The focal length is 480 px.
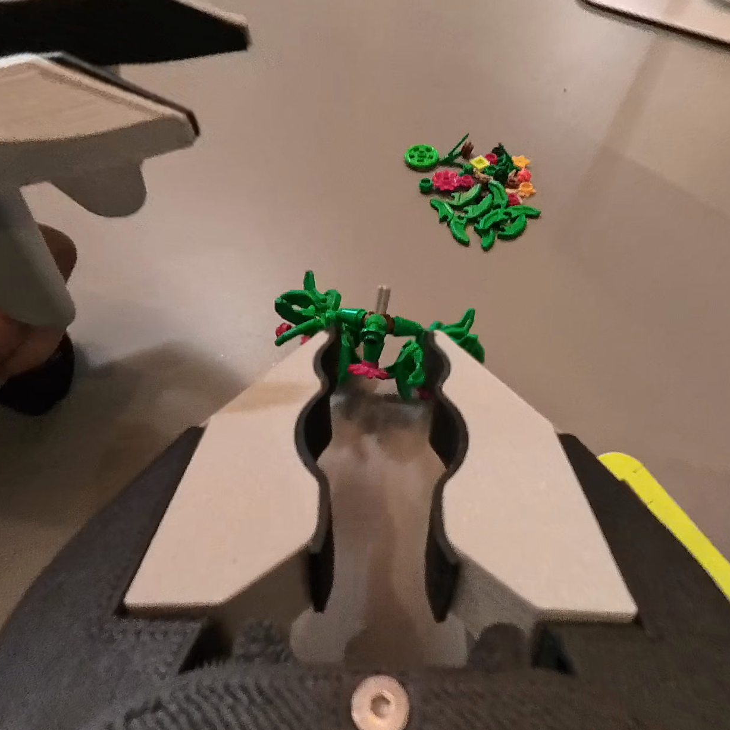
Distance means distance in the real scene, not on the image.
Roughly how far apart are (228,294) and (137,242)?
6.2cm

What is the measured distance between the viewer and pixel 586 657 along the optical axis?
56 mm

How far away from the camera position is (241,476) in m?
0.083

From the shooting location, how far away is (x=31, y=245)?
4.29 inches

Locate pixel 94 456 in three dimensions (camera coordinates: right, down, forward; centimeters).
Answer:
(-10.2, 3.5, 18.6)

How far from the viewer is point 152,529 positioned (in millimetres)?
74

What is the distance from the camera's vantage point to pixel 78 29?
119 mm

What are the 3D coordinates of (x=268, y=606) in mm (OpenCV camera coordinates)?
(-13, 34, 67)

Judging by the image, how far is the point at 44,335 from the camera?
0.555ft

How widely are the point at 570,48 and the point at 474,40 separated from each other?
0.212ft

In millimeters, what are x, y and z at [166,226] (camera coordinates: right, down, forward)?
(-101, -70, 252)

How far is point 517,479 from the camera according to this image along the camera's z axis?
81mm

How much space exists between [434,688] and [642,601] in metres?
0.032

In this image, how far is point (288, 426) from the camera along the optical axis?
95mm

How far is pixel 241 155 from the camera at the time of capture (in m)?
0.280
